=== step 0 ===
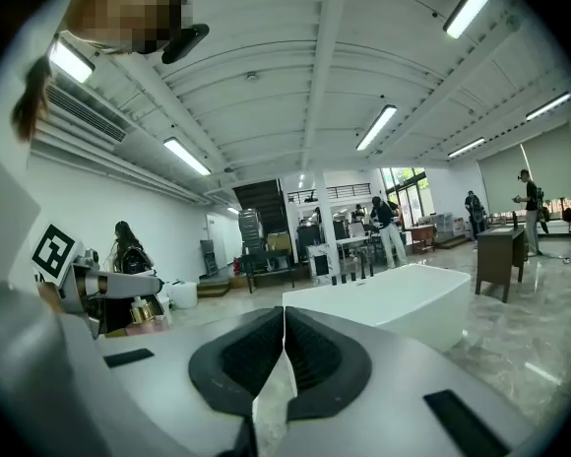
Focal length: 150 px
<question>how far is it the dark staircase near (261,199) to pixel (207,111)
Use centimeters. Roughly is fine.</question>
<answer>302</answer>
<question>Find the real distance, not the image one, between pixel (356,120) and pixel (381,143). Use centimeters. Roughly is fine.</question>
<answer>123</answer>
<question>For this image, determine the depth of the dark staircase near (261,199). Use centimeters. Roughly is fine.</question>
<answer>451</answer>
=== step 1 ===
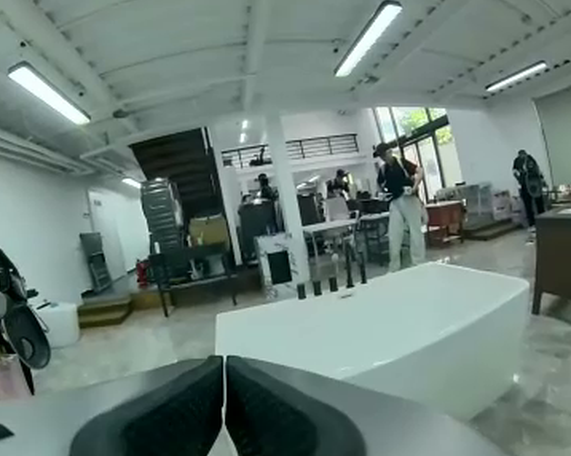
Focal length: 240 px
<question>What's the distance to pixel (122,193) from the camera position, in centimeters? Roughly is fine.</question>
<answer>469</answer>
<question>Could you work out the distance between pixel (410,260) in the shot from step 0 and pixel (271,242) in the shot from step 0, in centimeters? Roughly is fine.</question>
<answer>363</answer>
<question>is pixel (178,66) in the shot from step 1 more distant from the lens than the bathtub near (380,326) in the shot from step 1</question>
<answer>yes</answer>
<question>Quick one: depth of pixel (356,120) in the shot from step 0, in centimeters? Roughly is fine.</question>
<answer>219</answer>
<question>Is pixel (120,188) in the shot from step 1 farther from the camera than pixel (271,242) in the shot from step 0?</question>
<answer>yes</answer>
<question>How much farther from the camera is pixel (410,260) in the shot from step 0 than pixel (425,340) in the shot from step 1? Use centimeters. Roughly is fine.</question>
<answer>230</answer>
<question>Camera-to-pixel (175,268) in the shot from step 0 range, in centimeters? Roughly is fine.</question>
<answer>294</answer>
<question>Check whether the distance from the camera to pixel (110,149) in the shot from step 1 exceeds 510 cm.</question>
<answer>no</answer>
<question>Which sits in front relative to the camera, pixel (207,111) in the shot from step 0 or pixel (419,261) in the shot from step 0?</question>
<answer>pixel (207,111) in the shot from step 0</answer>
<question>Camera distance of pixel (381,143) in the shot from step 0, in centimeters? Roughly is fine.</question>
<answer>291</answer>
